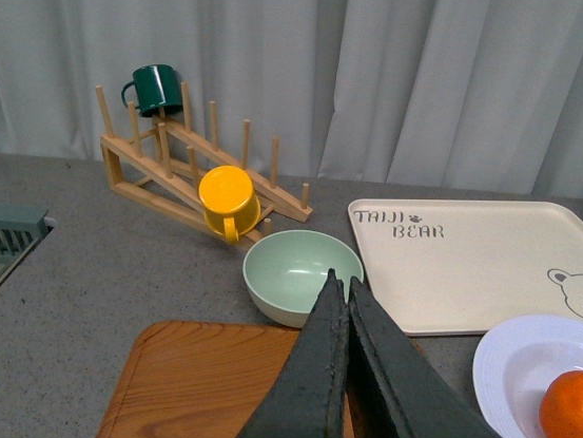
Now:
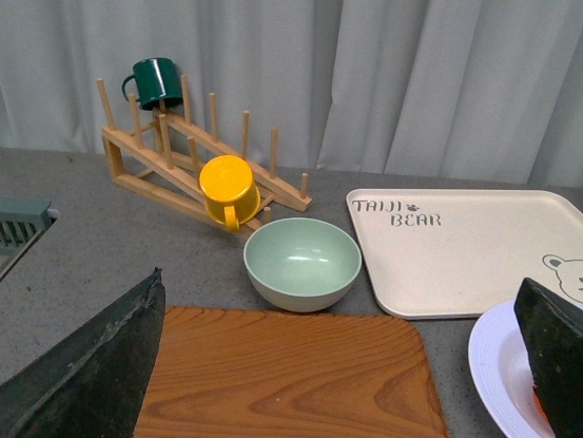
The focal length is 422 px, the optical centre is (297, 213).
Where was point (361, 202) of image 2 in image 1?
[362, 212]
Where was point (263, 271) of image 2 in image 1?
[262, 286]
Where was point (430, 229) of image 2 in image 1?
[433, 241]
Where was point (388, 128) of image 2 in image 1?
[391, 137]
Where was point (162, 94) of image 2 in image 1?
[162, 101]
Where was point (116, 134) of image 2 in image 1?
[115, 142]
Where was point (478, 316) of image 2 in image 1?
[482, 333]
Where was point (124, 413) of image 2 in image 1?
on the gripper
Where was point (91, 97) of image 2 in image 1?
[90, 104]
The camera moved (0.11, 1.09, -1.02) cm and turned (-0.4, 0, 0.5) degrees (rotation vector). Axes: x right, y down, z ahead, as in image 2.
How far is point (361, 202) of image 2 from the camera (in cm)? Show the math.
In image 1: (362, 212)
Lens distortion: small
Without the rotation = (362, 212) rotated by (0.4, 0, -0.5) degrees = (362, 208)
Disparity in y = 208 - 202 = 6 px, too small to triangulate
Depth ≈ 68.9 cm
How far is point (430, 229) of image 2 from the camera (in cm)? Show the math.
In image 1: (433, 241)
Lens distortion: small
Without the rotation = (433, 241) rotated by (0.4, 0, -0.5) degrees = (433, 237)
Disparity in y = 237 - 229 = 8 px, too small to triangulate
Depth ≈ 63.5 cm
